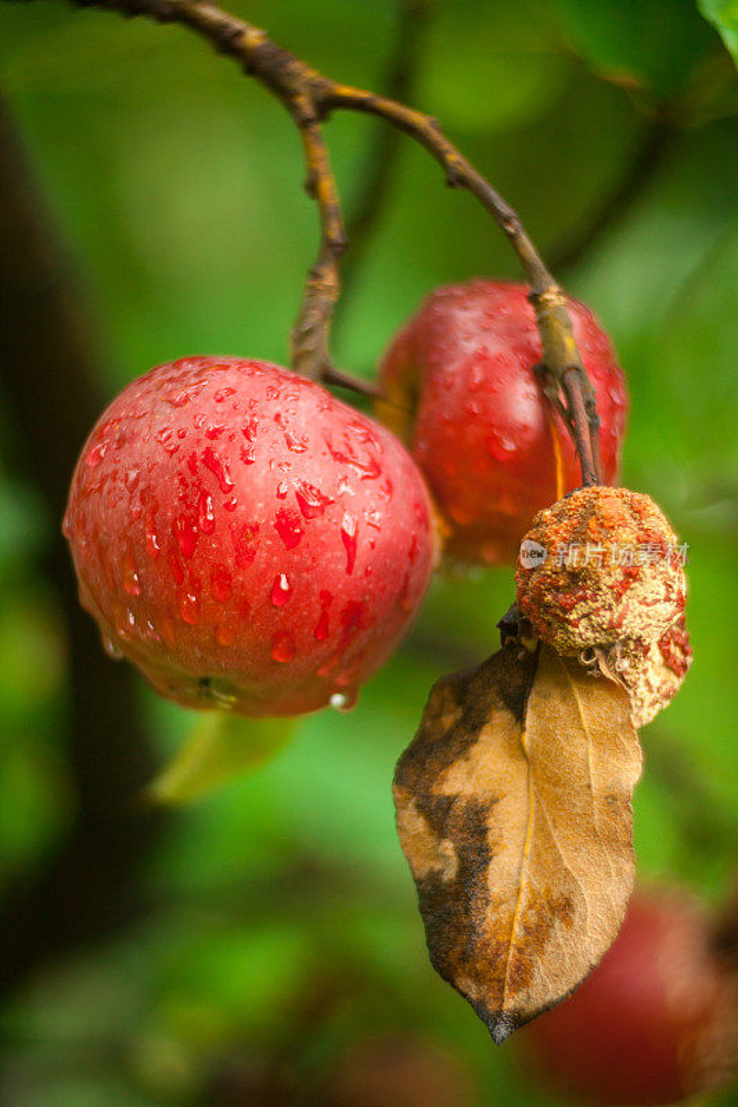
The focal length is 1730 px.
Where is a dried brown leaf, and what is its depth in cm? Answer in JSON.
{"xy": [519, 829], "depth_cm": 28.5}
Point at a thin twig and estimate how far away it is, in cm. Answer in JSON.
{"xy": [326, 262], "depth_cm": 33.7}
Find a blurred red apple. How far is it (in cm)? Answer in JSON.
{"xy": [492, 413], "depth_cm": 33.1}
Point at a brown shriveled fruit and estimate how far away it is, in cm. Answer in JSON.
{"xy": [600, 572], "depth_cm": 28.3}
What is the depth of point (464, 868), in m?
0.283
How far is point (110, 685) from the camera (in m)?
0.493
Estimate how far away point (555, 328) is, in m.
0.311
